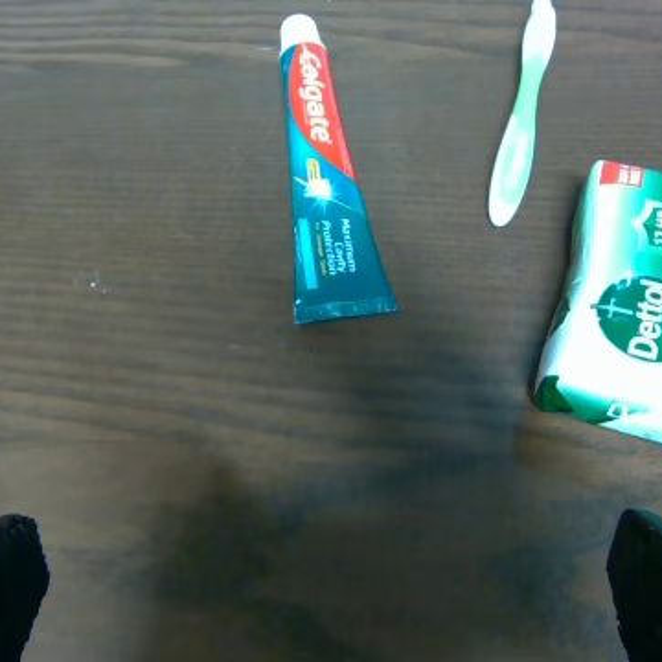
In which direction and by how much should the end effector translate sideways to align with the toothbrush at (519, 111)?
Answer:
0.083 metres right
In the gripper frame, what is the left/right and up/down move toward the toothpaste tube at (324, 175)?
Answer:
0.005 metres right; 0.028 metres up
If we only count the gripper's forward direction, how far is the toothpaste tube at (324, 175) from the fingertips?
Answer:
0.148 metres
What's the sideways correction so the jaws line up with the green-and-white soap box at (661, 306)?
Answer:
0.098 metres right
